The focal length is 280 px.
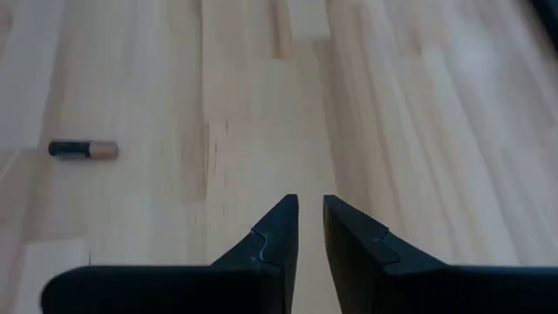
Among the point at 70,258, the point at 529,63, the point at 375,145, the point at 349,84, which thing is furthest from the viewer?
the point at 529,63

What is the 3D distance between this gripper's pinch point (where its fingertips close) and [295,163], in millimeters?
140

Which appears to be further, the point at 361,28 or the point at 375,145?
the point at 361,28

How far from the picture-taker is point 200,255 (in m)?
0.218

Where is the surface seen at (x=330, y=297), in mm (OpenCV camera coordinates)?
(37, 105, 214)

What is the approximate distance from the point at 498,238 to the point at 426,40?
8.27 inches

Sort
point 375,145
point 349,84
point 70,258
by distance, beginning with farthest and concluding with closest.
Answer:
point 349,84
point 375,145
point 70,258

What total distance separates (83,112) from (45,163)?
52 millimetres

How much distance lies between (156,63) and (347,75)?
0.188m

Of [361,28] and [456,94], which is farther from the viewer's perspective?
[361,28]

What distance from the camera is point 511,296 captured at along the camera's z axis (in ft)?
0.117

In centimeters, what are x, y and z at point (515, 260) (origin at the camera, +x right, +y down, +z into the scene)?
(19.4, 8.4, 23.3)

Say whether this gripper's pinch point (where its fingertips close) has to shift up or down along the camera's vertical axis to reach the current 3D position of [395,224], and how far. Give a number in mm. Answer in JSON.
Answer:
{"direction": "down", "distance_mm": 36}

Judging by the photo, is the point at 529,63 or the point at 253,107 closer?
the point at 253,107

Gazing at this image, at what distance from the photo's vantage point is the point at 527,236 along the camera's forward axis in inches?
9.46

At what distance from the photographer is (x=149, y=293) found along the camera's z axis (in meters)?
0.036

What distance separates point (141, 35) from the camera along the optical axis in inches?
11.22

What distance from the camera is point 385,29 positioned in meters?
0.310

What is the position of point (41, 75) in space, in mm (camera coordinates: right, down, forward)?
(-223, -78, 262)

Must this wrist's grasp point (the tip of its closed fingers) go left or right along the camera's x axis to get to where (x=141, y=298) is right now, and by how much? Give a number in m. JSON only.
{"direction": "left", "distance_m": 0.029}

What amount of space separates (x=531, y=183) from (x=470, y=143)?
6.3 centimetres

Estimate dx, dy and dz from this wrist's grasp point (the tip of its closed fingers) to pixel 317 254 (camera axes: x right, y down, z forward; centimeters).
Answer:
(1.8, 5.7, 11.5)

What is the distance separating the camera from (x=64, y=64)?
26.7 centimetres

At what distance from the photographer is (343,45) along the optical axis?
29.7 cm

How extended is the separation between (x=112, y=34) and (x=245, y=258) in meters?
0.311

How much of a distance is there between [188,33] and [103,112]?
11.5cm

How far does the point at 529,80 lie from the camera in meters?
0.299
